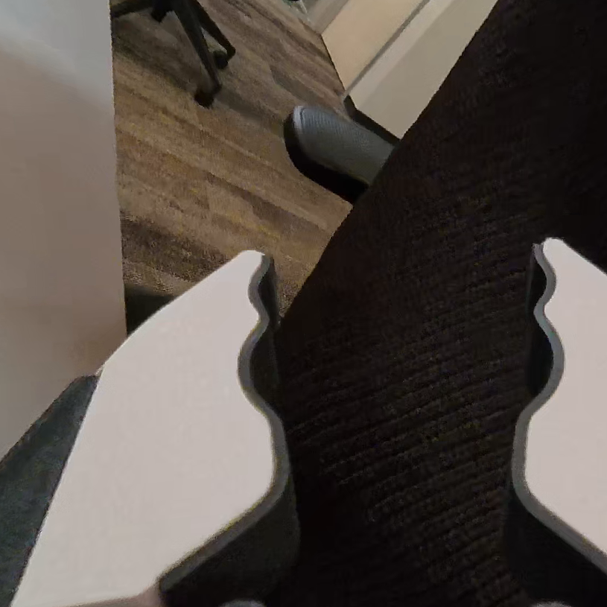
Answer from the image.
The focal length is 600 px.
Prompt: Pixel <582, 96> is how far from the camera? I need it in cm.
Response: Approximately 20.4 centimetres

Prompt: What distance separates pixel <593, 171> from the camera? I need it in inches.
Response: Approximately 7.8 inches

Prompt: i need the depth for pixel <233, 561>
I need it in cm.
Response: Approximately 7.1 centimetres

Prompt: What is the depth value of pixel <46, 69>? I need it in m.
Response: Approximately 0.299 metres

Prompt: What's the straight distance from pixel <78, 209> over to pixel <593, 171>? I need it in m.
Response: Approximately 0.194 metres

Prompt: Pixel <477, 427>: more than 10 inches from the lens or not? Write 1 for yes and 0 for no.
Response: 0

